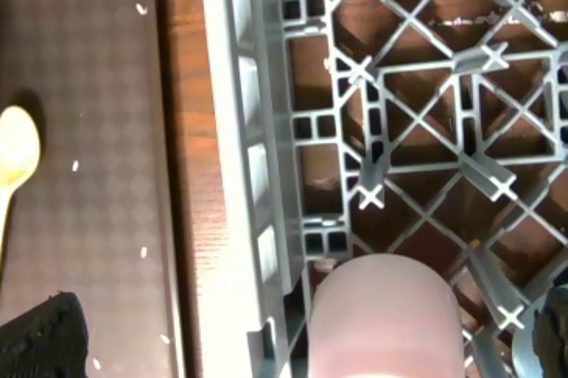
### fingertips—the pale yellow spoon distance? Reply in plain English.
Straight-line range from the fingertips to the pale yellow spoon: 291 mm.

